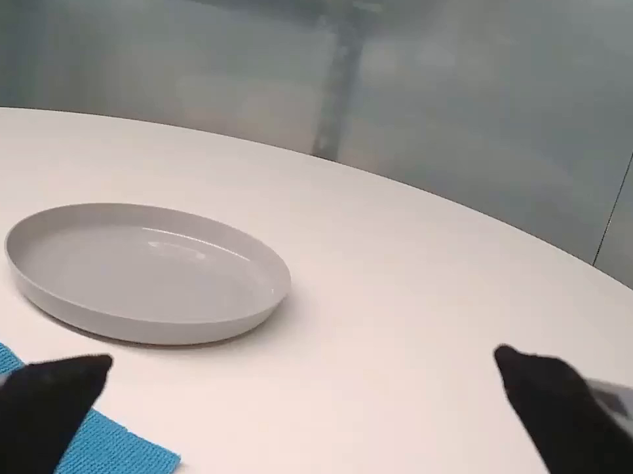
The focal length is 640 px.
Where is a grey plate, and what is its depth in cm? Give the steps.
Location: (132, 273)
Edges: (8, 257), (287, 292)
Size in the image = √((287 − 8)² + (292 − 257)²) = 281 px
True size ≈ 17.8 cm
Depth = focal length × true size / size in the image = 640 × 17.8 / 281 = 40.5 cm
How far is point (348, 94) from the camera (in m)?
1.003
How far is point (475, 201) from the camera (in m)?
0.980
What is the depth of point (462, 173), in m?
0.977
